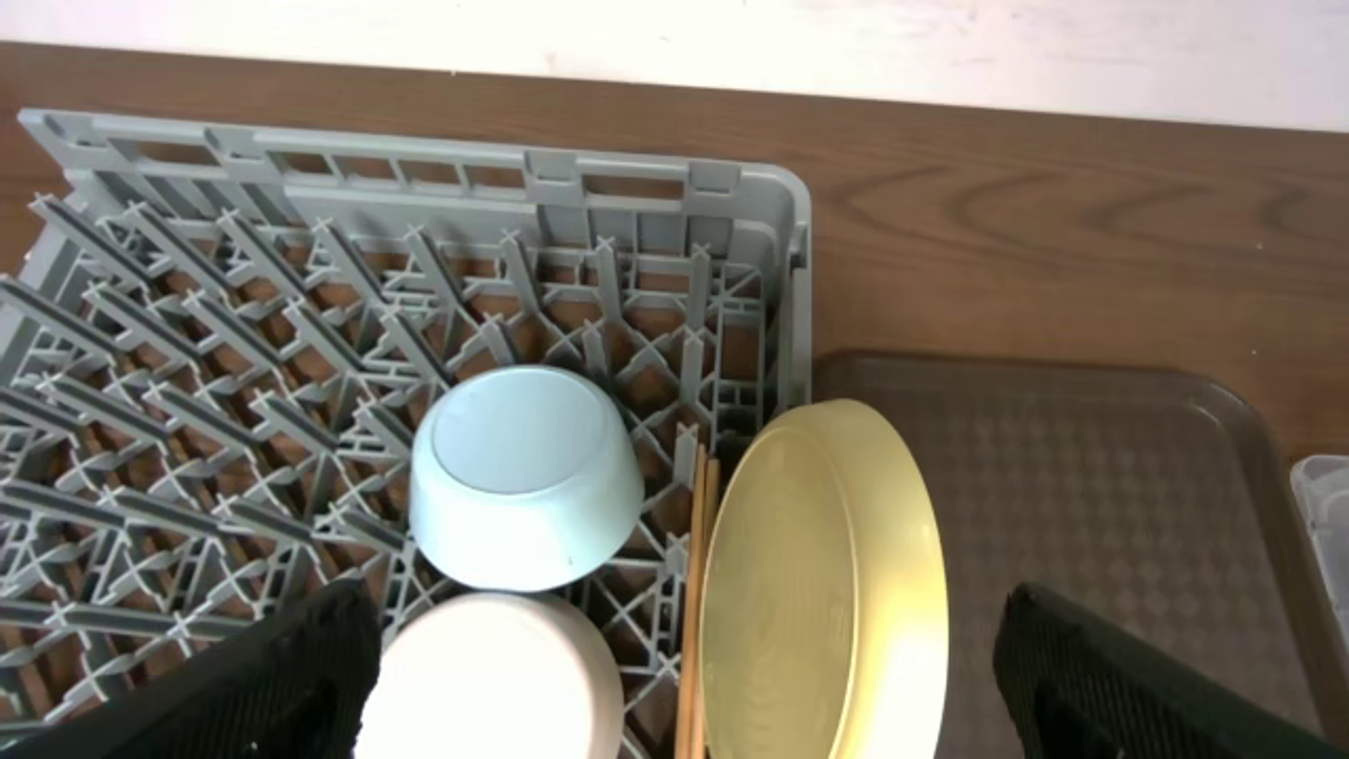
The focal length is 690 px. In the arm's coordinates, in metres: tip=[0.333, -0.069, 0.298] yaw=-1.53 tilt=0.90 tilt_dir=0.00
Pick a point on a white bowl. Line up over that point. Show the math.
White bowl: at (500, 675)
Where the gripper would land: (651, 682)
Gap right in the image ~ -0.064 m
Gap up in the image ~ 0.000 m
Image right, in the arm's axes = (cos(yaw), sin(yaw)) = (cos(-1.53), sin(-1.53)) = (0.041, -0.999)
Image up, in the arm's axes = (-sin(yaw), cos(yaw)) = (0.999, 0.041)
Move = gap right * image right + gap up * image up = -0.064 * (0.041, -0.999) + 0.000 * (0.999, 0.041) = (-0.003, 0.064) m
Target = tip + move = (0.333, -0.069) + (-0.003, 0.064) = (0.330, -0.005) m
Length of the move = sqrt((-0.003)**2 + 0.064**2) = 0.064 m
Already lined up (within 0.02 m)? 0.064 >= 0.02, so no
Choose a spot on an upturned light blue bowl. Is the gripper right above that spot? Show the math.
Upturned light blue bowl: at (523, 475)
Where the gripper would land: (651, 682)
Gap right in the image ~ -0.060 m
Gap up in the image ~ 0.081 m
Image right, in the arm's axes = (cos(yaw), sin(yaw)) = (cos(-1.53), sin(-1.53)) = (0.041, -0.999)
Image up, in the arm's axes = (-sin(yaw), cos(yaw)) = (0.999, 0.041)
Move = gap right * image right + gap up * image up = -0.060 * (0.041, -0.999) + 0.081 * (0.999, 0.041) = (0.078, 0.063) m
Target = tip + move = (0.333, -0.069) + (0.078, 0.063) = (0.411, -0.006) m
Length of the move = sqrt(0.078**2 + 0.063**2) = 0.100 m
Lined up (within 0.02 m)? 0.100 >= 0.02, so no
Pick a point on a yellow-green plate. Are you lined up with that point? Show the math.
Yellow-green plate: at (820, 580)
Where the gripper would land: (651, 682)
Gap right in the image ~ 0.057 m
Gap up in the image ~ 0.030 m
Image right, in the arm's axes = (cos(yaw), sin(yaw)) = (cos(-1.53), sin(-1.53)) = (0.041, -0.999)
Image up, in the arm's axes = (-sin(yaw), cos(yaw)) = (0.999, 0.041)
Move = gap right * image right + gap up * image up = 0.057 * (0.041, -0.999) + 0.030 * (0.999, 0.041) = (0.032, -0.056) m
Target = tip + move = (0.333, -0.069) + (0.032, -0.056) = (0.365, -0.125) m
Length of the move = sqrt(0.032**2 + (-0.056)**2) = 0.064 m
Lined up (within 0.02 m)? 0.064 >= 0.02, so no
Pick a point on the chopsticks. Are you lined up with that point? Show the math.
Chopsticks: at (692, 591)
Where the gripper would land: (651, 682)
Gap right in the image ~ 0.021 m
Gap up in the image ~ 0.045 m
Image right, in the arm's axes = (cos(yaw), sin(yaw)) = (cos(-1.53), sin(-1.53)) = (0.041, -0.999)
Image up, in the arm's axes = (-sin(yaw), cos(yaw)) = (0.999, 0.041)
Move = gap right * image right + gap up * image up = 0.021 * (0.041, -0.999) + 0.045 * (0.999, 0.041) = (0.046, -0.019) m
Target = tip + move = (0.333, -0.069) + (0.046, -0.019) = (0.379, -0.088) m
Length of the move = sqrt(0.046**2 + (-0.019)**2) = 0.050 m
Lined up (within 0.02 m)? 0.050 >= 0.02, so no
